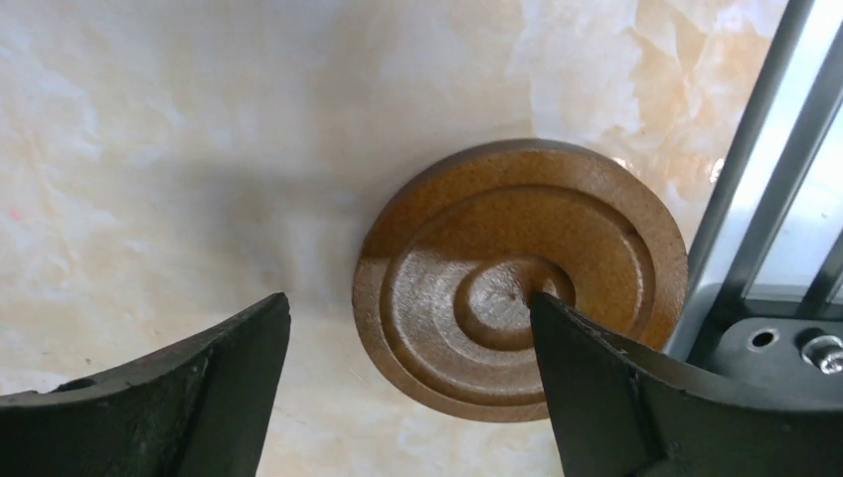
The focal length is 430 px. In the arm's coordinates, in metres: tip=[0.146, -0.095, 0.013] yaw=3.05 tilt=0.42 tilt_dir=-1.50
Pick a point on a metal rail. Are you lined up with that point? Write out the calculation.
Metal rail: pixel (757, 169)
Spot straight below the gripper: (410, 300)
Gap right in the picture ≈ 0.104 m
Gap up in the picture ≈ 0.049 m
Picture right, in the arm's axes = (cos(yaw), sin(yaw)) = (cos(3.05), sin(3.05)) = (-0.996, 0.091)
Picture up, in the arm's axes = (-sin(yaw), cos(yaw)) = (-0.091, -0.996)
Move = gap right × picture right + gap up × picture up = 0.104 × (-0.996, 0.091) + 0.049 × (-0.091, -0.996) = (-0.108, -0.039) m
Goal = tip + move = (0.146, -0.095) + (-0.108, -0.039) = (0.038, -0.134) m
Distance to move = √((-0.108)² + (-0.039)²) = 0.115 m
Lined up (within 0.02 m)? 0.115 ≥ 0.02, so no
